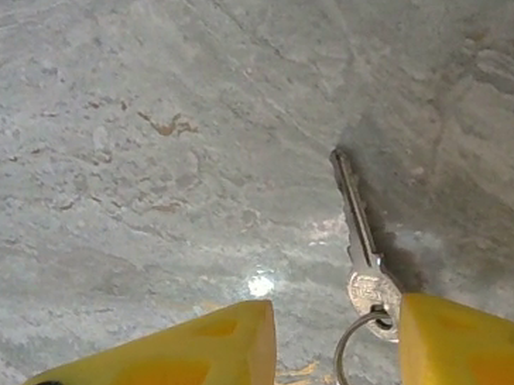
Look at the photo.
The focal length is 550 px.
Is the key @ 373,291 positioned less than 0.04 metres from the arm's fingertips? Yes.
